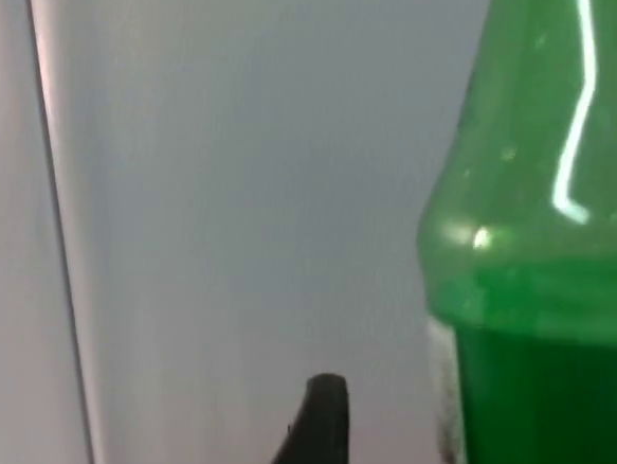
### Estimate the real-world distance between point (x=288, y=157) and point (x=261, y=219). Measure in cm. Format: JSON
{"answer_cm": 2.7}

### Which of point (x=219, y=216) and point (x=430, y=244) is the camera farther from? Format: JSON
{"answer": "point (x=219, y=216)"}

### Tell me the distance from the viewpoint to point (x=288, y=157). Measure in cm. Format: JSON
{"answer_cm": 24.6}

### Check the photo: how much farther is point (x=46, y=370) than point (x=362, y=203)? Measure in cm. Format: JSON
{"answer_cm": 7.4}

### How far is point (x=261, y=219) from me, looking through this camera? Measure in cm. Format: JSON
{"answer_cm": 25.3}

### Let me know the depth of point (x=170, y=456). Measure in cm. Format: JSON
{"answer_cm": 28.2}

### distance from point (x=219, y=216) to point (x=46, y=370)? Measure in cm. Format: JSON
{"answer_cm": 12.5}

